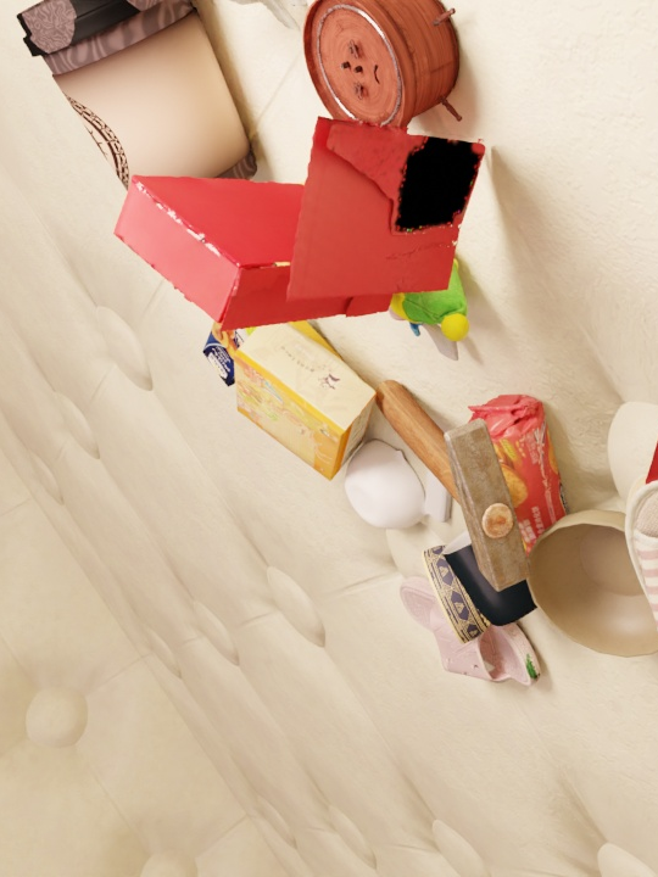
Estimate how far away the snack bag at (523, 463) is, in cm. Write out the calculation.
Endpoints: (500, 395), (554, 524)
Physical size ≈ 13.3 cm
Size in pixels = √((554 - 500)² + (524 - 395)²) = 140 px
Focal length ≈ 1120 px
Depth = focal length × physical size / size in pixels = 1120 × 13.3 / 140 = 106.4 cm
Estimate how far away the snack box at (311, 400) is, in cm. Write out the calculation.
Endpoints: (231, 335), (363, 437)
Physical size ≈ 18.6 cm
Size in pixels = √((363 - 231)² + (437 - 335)²) = 167 px
Depth = focal length × physical size / size in pixels = 1120 × 18.6 / 167 = 124.7 cm
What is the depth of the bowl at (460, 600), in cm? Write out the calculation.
Endpoints: (424, 551), (477, 637)
Physical size ≈ 11.3 cm
Size in pixels = √((477 - 424)² + (637 - 551)²) = 101 px
Depth = focal length × physical size / size in pixels = 1120 × 11.3 / 101 = 125.3 cm
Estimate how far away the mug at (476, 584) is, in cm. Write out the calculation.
Endpoints: (462, 535), (520, 619)
Physical size ≈ 10.8 cm
Size in pixels = √((520 - 462)² + (619 - 535)²) = 102 px
Depth = focal length × physical size / size in pixels = 1120 × 10.8 / 102 = 118.6 cm
